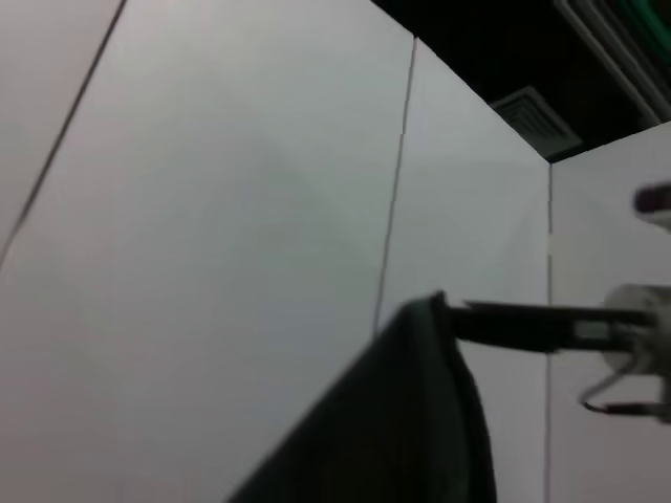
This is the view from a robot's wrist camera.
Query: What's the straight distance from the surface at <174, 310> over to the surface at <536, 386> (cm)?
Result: They're about 54.5 centimeters apart.
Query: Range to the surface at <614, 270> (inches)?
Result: The surface at <614, 270> sits about 36.1 inches away.
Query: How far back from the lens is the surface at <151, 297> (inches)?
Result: Around 21.6 inches.
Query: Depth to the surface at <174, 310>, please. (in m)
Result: The depth is 0.559 meters.
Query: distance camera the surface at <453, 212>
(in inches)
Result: About 33.8 inches.
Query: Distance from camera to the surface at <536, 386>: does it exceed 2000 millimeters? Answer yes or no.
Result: No
